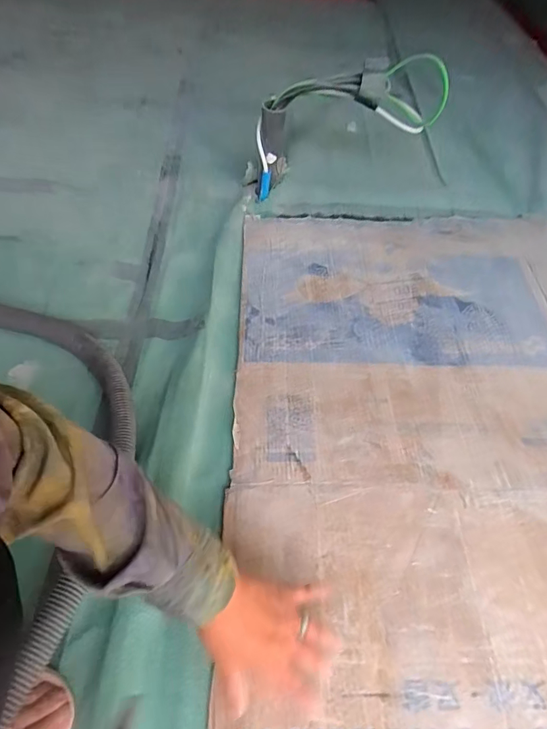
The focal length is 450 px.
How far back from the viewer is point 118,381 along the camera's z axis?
0.699 meters

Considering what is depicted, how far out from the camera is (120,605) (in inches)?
21.13

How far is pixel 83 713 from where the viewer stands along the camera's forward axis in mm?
486

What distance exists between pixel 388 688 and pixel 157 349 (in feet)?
1.900

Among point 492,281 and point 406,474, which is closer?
point 406,474

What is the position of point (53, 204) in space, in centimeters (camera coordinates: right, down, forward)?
(-49.7, -36.0, 102.1)

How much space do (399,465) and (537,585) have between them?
0.733ft

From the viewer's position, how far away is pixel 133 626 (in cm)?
52.5

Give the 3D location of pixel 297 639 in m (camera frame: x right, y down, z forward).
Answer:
(0.024, 0.275, 0.453)

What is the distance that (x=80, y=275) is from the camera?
2.974 feet

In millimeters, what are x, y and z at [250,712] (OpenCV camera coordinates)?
(-25, 378, 492)

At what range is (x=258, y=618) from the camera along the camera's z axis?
1.446 ft

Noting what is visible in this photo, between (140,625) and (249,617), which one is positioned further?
(140,625)

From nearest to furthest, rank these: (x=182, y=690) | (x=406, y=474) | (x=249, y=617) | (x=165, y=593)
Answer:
(x=165, y=593)
(x=249, y=617)
(x=182, y=690)
(x=406, y=474)

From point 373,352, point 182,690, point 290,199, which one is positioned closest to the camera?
point 182,690

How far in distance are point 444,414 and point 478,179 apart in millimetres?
796

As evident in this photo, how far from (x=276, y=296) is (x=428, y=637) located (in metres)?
0.584

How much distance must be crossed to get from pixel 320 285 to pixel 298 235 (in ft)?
0.534

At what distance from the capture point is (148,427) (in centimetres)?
67.2

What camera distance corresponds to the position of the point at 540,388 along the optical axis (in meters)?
0.765

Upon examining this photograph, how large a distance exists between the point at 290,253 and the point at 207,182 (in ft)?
0.883

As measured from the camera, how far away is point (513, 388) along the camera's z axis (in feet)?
2.505
